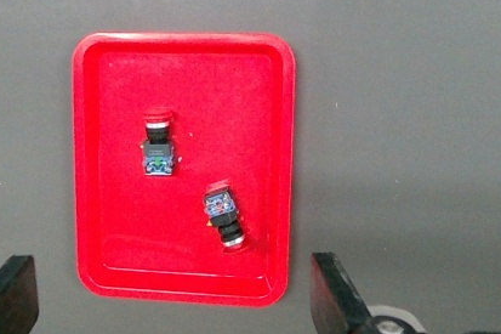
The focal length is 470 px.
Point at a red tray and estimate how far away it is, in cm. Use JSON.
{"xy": [148, 244], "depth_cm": 61.4}
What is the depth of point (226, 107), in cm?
58.0
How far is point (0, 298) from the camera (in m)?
0.125
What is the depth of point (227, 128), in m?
0.583
